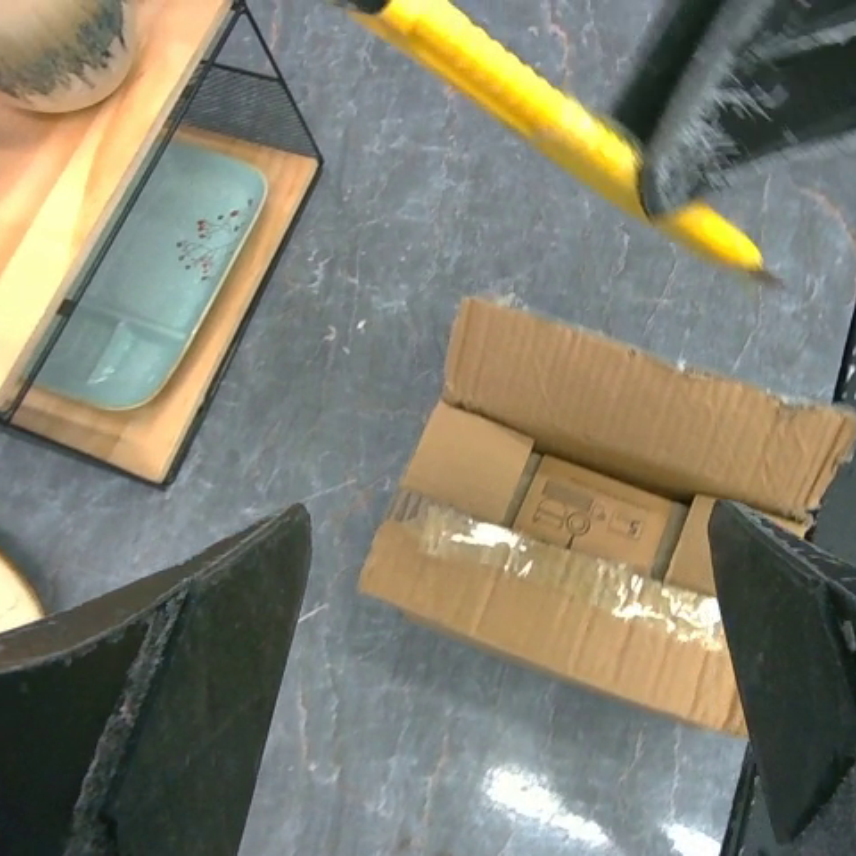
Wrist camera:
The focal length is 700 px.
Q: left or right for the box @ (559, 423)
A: Right.
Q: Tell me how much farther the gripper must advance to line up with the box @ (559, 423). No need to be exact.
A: 6 inches.
